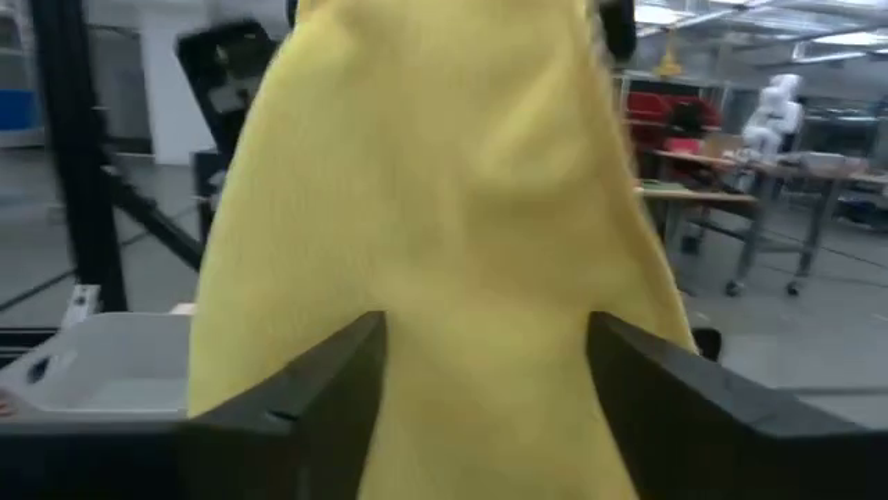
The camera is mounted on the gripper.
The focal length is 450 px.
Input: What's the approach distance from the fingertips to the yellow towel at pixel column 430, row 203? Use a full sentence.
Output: In the gripper's forward direction, the gap from the tips to the yellow towel at pixel column 430, row 203 measures 1.3 cm.
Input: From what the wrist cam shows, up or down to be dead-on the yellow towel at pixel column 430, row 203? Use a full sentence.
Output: In my own camera frame, to point at the yellow towel at pixel column 430, row 203 I have to go up.
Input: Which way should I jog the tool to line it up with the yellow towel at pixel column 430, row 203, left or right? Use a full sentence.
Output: Relative to the end effector, the yellow towel at pixel column 430, row 203 falls on the left.
